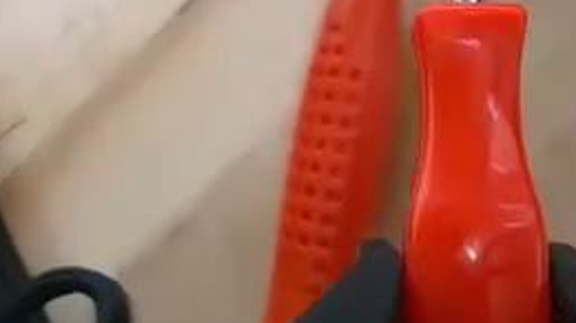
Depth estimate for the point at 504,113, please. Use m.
0.094

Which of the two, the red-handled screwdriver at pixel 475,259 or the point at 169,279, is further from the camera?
point at 169,279

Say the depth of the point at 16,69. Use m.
0.219

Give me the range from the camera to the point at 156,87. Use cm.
19.3

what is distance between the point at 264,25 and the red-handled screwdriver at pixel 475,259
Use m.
0.106

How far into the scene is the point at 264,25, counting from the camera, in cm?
17.9

